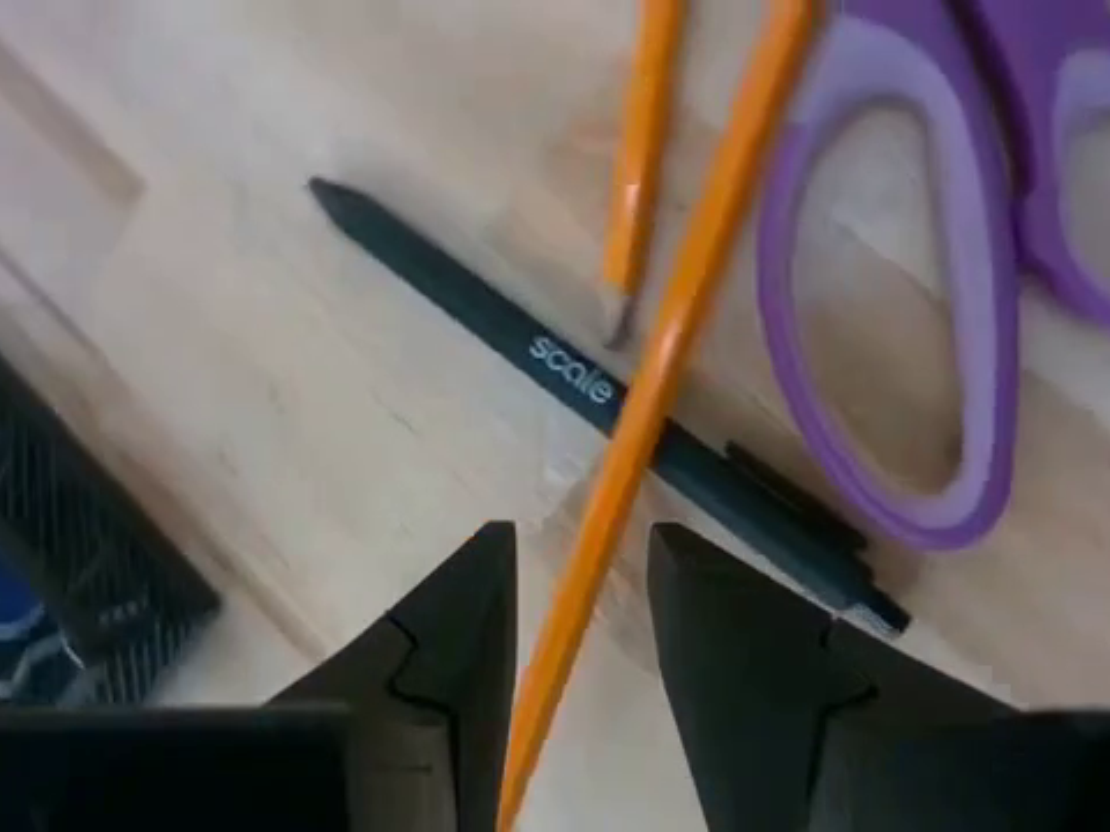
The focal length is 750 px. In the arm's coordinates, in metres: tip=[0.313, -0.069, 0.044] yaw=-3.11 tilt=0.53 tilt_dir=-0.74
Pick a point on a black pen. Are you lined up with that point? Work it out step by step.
Black pen: pixel (579, 387)
Going straight down, the gripper lands at: (629, 534)
Offset right in the picture ~ -0.011 m
Offset up in the picture ~ 0.026 m
Picture right, in the arm's axes = (cos(yaw), sin(yaw)) = (cos(-3.11), sin(-3.11)) = (-1.000, -0.032)
Picture up, in the arm's axes = (-sin(yaw), cos(yaw)) = (0.032, -1.000)
Move = offset right * picture right + offset up * picture up = -0.011 * (-1.000, -0.032) + 0.026 * (0.032, -1.000) = (0.012, -0.026) m
Goal = tip + move = (0.313, -0.069) + (0.012, -0.026) = (0.325, -0.095) m
Length of the move = sqrt(0.012**2 + (-0.026)**2) = 0.029 m
Lined up (within 0.02 m)? 0.029 >= 0.02, so no
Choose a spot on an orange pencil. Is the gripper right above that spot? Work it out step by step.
Orange pencil: pixel (662, 368)
Going straight down, the gripper lands at: (629, 534)
Offset right in the picture ~ 0.005 m
Offset up in the picture ~ 0.029 m
Picture right, in the arm's axes = (cos(yaw), sin(yaw)) = (cos(-3.11), sin(-3.11)) = (-1.000, -0.032)
Picture up, in the arm's axes = (-sin(yaw), cos(yaw)) = (0.032, -1.000)
Move = offset right * picture right + offset up * picture up = 0.005 * (-1.000, -0.032) + 0.029 * (0.032, -1.000) = (-0.004, -0.029) m
Goal = tip + move = (0.313, -0.069) + (-0.004, -0.029) = (0.309, -0.098) m
Length of the move = sqrt((-0.004)**2 + (-0.029)**2) = 0.029 m
Lined up (within 0.02 m)? 0.029 >= 0.02, so no
